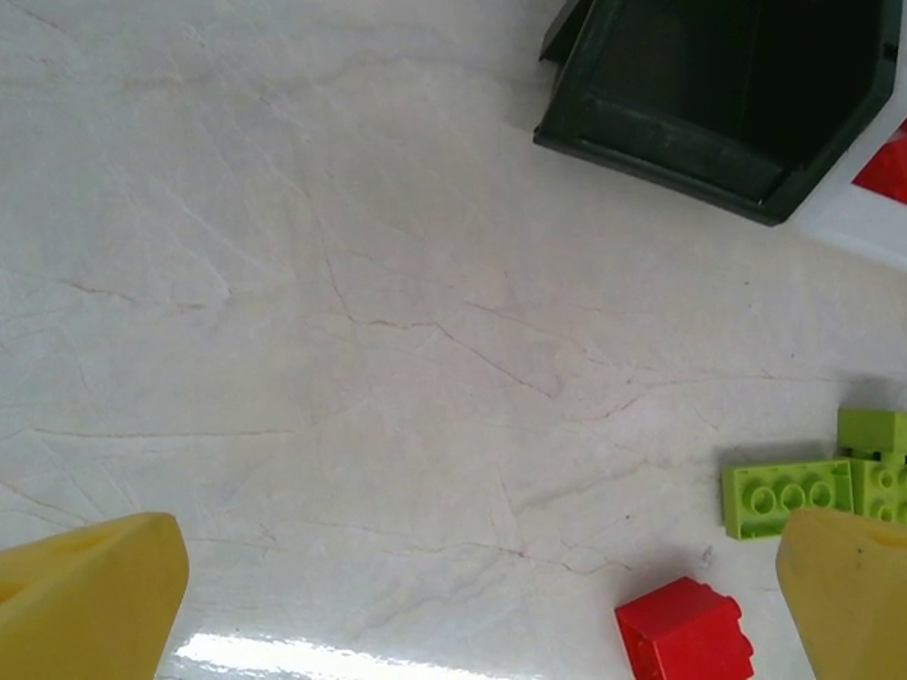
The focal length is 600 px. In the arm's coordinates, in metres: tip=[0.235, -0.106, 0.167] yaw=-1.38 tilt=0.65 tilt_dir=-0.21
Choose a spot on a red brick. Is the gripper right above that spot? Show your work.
Red brick: pixel (685, 632)
Spot straight below the gripper: (369, 459)
Error right in the image ≈ 0.120 m
Error up in the image ≈ -0.068 m
Image right, in the arm's axes = (cos(yaw), sin(yaw)) = (cos(-1.38), sin(-1.38)) = (0.190, -0.982)
Image up, in the arm's axes = (-sin(yaw), cos(yaw)) = (0.982, 0.190)
Move = error right × image right + error up × image up = 0.120 × (0.190, -0.982) + (-0.068) × (0.982, 0.190) = (-0.044, -0.131) m
Target = tip + move = (0.235, -0.106) + (-0.044, -0.131) = (0.191, -0.237) m
Length of the move = √((-0.044)² + (-0.131)²) = 0.138 m
Lined up (within 0.02 m)? 0.138 ≥ 0.02, so no
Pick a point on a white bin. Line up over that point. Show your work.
White bin: pixel (894, 244)
Spot straight below the gripper: (369, 459)
Error right in the image ≈ 0.230 m
Error up in the image ≈ 0.091 m
Image right, in the arm's axes = (cos(yaw), sin(yaw)) = (cos(-1.38), sin(-1.38)) = (0.190, -0.982)
Image up, in the arm's axes = (-sin(yaw), cos(yaw)) = (0.982, 0.190)
Move = error right × image right + error up × image up = 0.230 × (0.190, -0.982) + 0.091 × (0.982, 0.190) = (0.133, -0.209) m
Target = tip + move = (0.235, -0.106) + (0.133, -0.209) = (0.368, -0.315) m
Length of the move = √(0.133² + (-0.209)²) = 0.248 m
Lined up before the move (within 0.02 m)? 0.248 ≥ 0.02, so no
